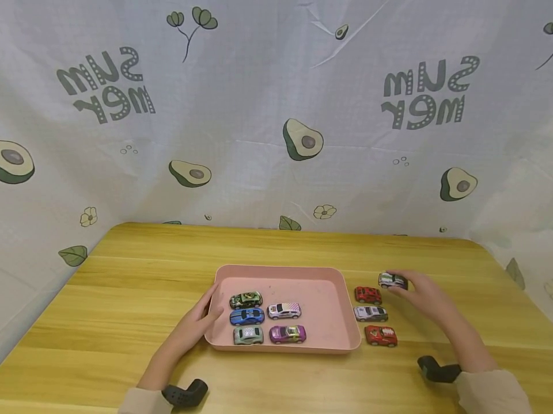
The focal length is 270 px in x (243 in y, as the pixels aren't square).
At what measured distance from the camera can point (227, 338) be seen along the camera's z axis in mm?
475

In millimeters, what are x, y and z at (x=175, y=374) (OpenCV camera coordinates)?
(-165, 302, 428)

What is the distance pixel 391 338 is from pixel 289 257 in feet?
0.854

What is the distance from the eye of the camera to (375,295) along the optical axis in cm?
55.8

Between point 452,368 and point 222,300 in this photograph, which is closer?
point 452,368

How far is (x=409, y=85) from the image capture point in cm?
50.7

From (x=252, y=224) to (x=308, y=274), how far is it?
8.64 inches

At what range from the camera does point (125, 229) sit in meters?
0.710

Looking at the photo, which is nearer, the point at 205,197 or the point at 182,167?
the point at 182,167

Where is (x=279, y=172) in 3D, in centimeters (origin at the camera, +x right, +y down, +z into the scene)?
(0.5, -8.7, 61.5)

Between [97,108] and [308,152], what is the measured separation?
0.425 meters

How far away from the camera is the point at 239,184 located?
64.9 centimetres

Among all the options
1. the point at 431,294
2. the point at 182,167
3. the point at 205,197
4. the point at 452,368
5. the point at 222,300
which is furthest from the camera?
the point at 205,197

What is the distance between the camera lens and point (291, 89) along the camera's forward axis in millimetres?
508

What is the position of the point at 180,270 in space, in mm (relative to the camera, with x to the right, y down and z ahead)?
(-221, 163, 605)

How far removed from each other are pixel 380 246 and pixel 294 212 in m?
0.236

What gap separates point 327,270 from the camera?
2.002 feet

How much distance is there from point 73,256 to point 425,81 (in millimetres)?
819

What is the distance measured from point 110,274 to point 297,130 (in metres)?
0.538

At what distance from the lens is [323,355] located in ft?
1.540

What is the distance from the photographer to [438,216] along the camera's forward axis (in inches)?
27.19

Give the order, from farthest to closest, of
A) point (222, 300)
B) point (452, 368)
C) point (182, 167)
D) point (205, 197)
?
point (205, 197), point (182, 167), point (222, 300), point (452, 368)
